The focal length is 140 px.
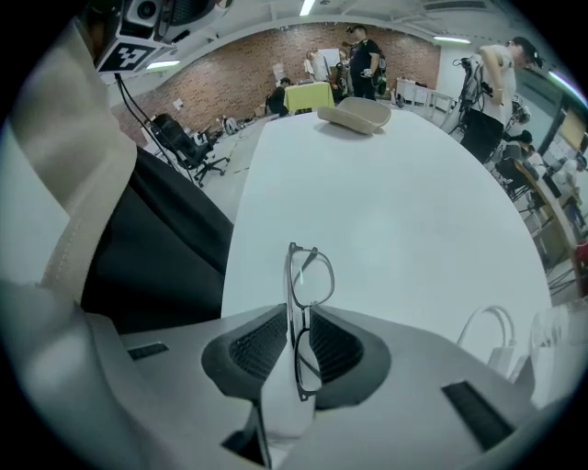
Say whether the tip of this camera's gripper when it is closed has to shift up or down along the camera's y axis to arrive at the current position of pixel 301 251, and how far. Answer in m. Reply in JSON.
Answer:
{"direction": "up", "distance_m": 0.037}

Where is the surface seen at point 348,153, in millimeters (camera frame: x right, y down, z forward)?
(101, -167, 239)

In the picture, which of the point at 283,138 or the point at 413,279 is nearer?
the point at 413,279

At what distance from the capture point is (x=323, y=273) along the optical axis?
0.491 ft

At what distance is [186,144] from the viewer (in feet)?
4.213

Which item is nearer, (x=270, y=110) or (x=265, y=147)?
(x=265, y=147)

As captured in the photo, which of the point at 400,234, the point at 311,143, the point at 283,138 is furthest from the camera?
the point at 283,138

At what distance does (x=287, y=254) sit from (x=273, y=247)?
0.86 inches

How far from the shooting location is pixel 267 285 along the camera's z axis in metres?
0.155

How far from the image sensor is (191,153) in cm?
139.2

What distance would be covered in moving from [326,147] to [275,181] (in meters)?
0.141

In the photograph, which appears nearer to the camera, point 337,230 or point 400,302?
point 400,302

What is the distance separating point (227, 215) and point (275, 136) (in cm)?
126.3

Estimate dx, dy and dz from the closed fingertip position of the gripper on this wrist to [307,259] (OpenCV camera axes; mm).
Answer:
(19, -28, 54)

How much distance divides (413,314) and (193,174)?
121.81 inches

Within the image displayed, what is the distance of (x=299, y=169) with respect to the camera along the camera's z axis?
24.0 cm

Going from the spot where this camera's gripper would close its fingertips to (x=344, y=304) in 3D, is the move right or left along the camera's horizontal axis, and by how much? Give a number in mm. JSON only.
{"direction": "right", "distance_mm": 55}

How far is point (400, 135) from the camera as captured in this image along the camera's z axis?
0.824ft

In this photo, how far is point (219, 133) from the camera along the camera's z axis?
3185mm

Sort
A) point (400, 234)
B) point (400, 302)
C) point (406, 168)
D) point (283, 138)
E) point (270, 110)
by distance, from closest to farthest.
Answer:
1. point (400, 302)
2. point (400, 234)
3. point (406, 168)
4. point (283, 138)
5. point (270, 110)

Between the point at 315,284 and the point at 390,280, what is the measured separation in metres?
0.082

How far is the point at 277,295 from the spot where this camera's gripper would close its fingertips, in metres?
0.045

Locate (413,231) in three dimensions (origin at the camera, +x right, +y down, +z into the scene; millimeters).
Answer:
(150, -8, 147)

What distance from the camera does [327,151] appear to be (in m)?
0.255

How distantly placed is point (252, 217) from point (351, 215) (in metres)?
0.145

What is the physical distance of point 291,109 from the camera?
1607 mm

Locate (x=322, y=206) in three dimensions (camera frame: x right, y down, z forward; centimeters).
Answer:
(3.5, -4.6, 19.2)
